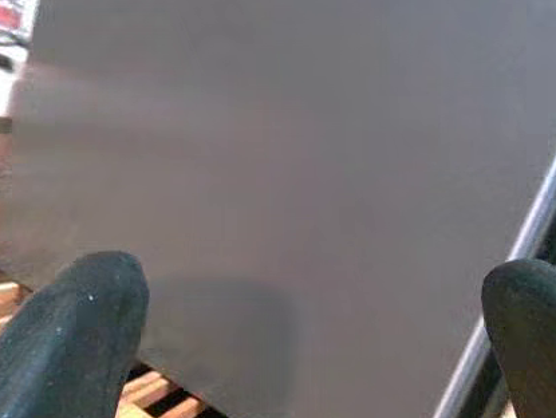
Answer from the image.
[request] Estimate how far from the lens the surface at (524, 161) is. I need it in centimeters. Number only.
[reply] 28.9
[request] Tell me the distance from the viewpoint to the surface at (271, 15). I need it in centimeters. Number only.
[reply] 34.7
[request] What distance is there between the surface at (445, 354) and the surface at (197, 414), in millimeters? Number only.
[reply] 183
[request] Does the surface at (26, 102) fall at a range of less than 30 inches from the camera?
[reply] yes
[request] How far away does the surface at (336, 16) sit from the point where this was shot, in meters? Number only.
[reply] 0.328
